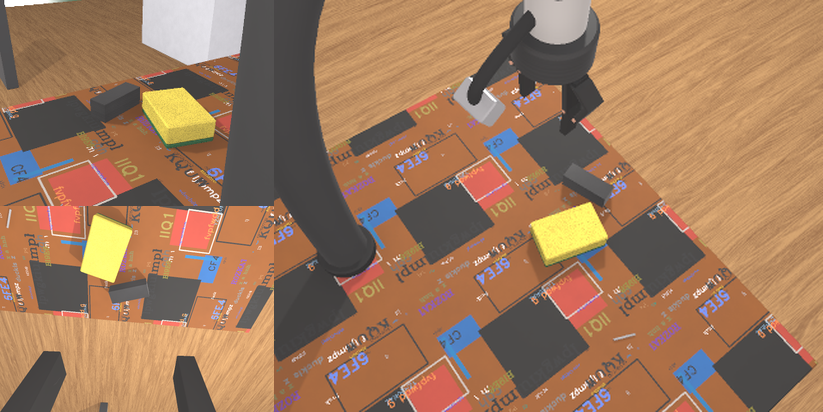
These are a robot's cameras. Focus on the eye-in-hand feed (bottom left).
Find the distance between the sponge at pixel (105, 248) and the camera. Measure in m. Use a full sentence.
Relative to the camera, the sponge at pixel (105, 248) sits at a depth of 0.35 m.

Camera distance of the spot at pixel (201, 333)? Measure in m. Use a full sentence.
In camera coordinates, the spot at pixel (201, 333) has a depth of 1.40 m.

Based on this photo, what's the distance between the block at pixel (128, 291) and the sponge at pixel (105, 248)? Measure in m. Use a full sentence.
In the real scene, the block at pixel (128, 291) and the sponge at pixel (105, 248) are separated by 0.10 m, point to point.

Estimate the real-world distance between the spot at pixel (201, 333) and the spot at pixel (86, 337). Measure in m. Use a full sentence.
The distance of the spot at pixel (201, 333) from the spot at pixel (86, 337) is about 0.88 m.

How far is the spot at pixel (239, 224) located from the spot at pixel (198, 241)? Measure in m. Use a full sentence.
The direct distance between the spot at pixel (239, 224) and the spot at pixel (198, 241) works out to 0.08 m.

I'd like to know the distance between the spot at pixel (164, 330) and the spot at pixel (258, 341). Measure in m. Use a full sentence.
The vector from the spot at pixel (164, 330) to the spot at pixel (258, 341) has a length of 0.76 m.

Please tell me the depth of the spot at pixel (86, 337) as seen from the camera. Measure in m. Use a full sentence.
Seen from the camera, the spot at pixel (86, 337) lies at a depth of 1.41 m.

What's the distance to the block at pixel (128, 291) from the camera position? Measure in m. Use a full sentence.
The camera is separated from the block at pixel (128, 291) by 0.40 m.

